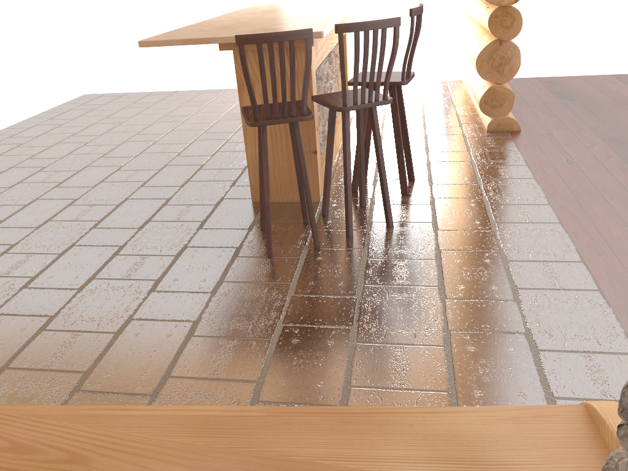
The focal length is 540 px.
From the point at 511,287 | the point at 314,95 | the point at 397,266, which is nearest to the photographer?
the point at 511,287

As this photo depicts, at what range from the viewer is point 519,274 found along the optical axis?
3.03m

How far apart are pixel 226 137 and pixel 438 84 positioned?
3330mm

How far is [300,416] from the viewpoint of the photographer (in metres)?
1.92

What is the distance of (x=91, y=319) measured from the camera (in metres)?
2.91

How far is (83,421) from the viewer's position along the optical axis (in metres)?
1.97

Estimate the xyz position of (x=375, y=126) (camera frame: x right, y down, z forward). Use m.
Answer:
(0.38, -0.68, 3.42)

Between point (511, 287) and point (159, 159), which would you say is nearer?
point (511, 287)

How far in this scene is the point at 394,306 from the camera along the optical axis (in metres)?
2.83

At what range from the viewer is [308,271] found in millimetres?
3206

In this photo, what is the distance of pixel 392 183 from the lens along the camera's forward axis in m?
4.39

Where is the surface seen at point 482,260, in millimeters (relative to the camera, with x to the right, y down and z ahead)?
(986, 149, 3186)

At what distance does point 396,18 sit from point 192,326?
2027mm

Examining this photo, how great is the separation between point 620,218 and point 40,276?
12.2 ft

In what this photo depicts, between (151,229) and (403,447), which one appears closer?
(403,447)

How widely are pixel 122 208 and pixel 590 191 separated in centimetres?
354

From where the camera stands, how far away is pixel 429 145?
519 cm

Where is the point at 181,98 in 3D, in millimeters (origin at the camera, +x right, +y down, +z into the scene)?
(-1938, -2001, 7939)

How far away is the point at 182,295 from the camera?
121 inches

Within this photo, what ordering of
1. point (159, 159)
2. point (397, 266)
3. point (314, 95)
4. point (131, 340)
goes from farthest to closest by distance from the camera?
point (159, 159)
point (314, 95)
point (397, 266)
point (131, 340)

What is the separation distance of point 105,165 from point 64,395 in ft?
11.0

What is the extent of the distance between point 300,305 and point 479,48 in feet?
11.9
